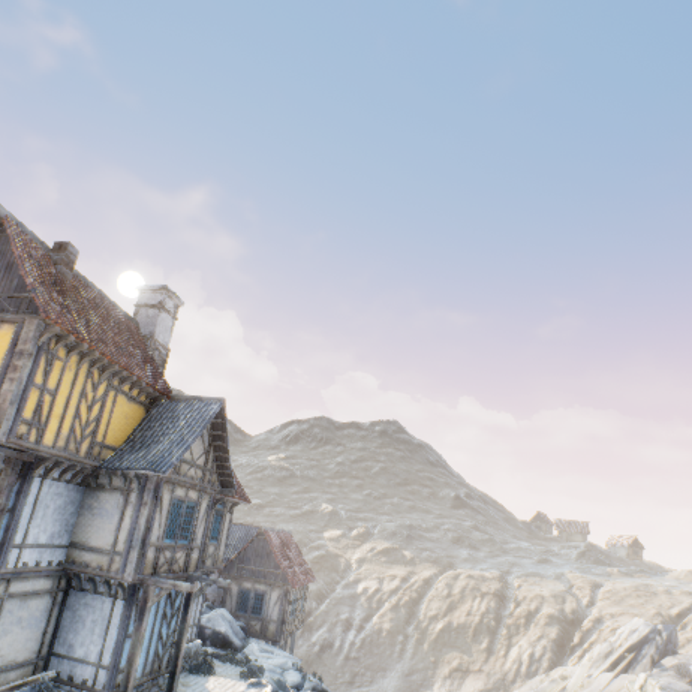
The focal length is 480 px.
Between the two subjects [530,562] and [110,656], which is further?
[530,562]

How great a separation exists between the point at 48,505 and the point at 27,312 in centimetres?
535

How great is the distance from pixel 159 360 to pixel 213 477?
17.7ft

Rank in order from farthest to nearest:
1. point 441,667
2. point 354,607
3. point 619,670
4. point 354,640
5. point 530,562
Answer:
point 530,562 → point 354,607 → point 354,640 → point 441,667 → point 619,670

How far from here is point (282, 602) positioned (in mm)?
26413

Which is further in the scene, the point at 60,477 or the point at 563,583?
the point at 563,583

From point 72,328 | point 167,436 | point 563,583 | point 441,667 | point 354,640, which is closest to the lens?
point 72,328

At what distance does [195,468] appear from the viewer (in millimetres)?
15886

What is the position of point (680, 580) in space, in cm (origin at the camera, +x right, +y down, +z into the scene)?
(4736, 3381, 6896)

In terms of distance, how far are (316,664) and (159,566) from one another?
39.7 m

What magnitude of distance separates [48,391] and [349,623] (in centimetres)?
5050

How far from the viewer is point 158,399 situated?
16.5 meters

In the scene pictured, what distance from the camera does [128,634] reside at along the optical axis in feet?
41.5

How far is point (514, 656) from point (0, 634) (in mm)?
49208

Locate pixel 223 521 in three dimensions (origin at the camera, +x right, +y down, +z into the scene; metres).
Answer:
(-5.50, 7.94, 20.46)

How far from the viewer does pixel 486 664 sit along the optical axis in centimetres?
4584

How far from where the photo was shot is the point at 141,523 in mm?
13187

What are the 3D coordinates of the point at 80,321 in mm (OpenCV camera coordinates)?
(-7484, -629, 13044)

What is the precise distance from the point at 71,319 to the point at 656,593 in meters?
71.6

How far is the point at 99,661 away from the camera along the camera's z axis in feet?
40.3

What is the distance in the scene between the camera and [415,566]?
6832 cm

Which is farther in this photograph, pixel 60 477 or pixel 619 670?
pixel 619 670

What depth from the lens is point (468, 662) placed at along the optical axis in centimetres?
4618
